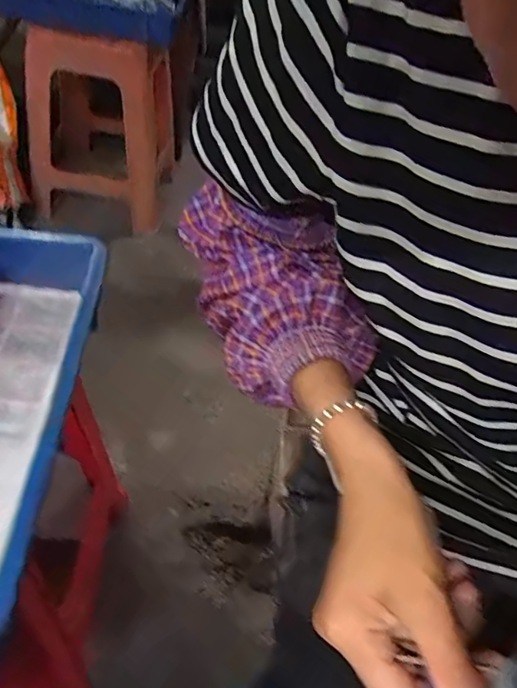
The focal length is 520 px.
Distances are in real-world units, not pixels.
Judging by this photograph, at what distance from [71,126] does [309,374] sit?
51.62 inches

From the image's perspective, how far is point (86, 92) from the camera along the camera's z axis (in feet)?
4.581

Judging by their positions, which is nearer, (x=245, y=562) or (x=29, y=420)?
(x=29, y=420)

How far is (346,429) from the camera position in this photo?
278 millimetres

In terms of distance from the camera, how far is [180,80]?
1.502 m

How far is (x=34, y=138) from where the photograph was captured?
1.261 metres

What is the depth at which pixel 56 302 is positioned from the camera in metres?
0.548

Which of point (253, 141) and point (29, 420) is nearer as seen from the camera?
point (253, 141)

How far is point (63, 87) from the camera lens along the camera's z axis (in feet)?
4.305

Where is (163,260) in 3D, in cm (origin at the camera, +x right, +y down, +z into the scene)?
(-22.0, -19.5, 119.5)

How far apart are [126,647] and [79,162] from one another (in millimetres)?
1175

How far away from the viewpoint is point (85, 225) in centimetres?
146.1

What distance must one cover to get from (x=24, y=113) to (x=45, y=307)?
0.933m

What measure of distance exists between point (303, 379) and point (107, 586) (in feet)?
2.237

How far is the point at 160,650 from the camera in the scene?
2.676 ft

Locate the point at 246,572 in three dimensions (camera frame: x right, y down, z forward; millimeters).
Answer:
(-20, 390, 876)

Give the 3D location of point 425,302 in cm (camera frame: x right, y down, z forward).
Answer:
(8.9, -2.2, 27.4)

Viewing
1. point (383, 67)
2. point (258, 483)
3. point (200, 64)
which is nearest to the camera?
point (383, 67)

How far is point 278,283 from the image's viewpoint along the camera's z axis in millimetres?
338

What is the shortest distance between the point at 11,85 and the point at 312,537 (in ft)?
4.288

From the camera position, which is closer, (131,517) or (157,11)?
(131,517)

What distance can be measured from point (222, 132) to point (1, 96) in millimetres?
1163

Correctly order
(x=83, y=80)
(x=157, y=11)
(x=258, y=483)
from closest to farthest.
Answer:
(x=258, y=483)
(x=157, y=11)
(x=83, y=80)
